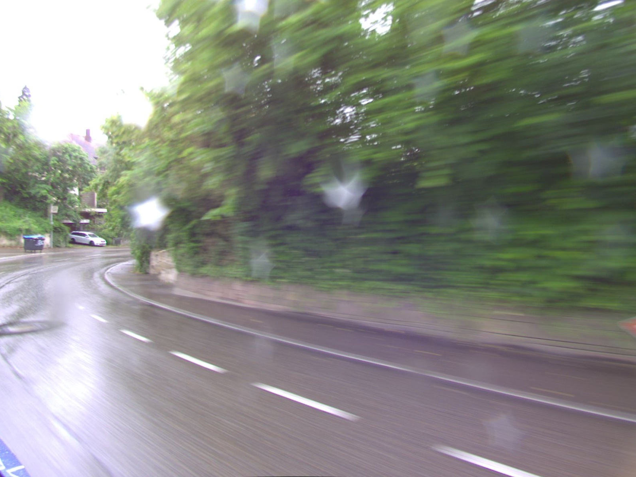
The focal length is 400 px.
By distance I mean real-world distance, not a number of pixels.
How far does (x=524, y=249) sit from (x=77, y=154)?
42625 millimetres

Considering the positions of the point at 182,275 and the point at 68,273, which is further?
the point at 68,273

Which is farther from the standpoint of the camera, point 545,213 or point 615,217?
point 545,213

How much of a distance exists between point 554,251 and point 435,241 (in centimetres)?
160

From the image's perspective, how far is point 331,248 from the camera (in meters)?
7.69

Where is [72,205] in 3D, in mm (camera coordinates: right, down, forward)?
(-25381, -3296, 39802)

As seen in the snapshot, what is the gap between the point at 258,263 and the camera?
9032 millimetres

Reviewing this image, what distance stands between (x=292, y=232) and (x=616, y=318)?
529cm

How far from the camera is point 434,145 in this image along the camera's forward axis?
5.66m

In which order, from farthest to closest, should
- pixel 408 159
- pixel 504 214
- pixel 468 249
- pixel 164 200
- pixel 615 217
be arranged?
pixel 164 200 → pixel 408 159 → pixel 468 249 → pixel 504 214 → pixel 615 217

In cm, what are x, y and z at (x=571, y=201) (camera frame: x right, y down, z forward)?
(304, -43, 493)

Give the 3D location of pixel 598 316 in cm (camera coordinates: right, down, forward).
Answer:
(340, 92, 500)

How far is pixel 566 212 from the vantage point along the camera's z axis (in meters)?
5.06

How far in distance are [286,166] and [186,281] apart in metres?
6.57

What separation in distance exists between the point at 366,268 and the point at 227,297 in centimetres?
444

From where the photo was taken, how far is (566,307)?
17.0 ft

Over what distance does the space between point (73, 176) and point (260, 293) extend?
4008cm

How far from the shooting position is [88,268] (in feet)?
71.2

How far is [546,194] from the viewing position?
5.40m

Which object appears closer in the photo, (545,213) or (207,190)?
(545,213)

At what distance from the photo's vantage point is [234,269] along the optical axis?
9750 mm

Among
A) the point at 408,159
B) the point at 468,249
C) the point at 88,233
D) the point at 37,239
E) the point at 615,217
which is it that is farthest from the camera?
the point at 88,233

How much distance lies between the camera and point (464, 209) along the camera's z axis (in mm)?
5843
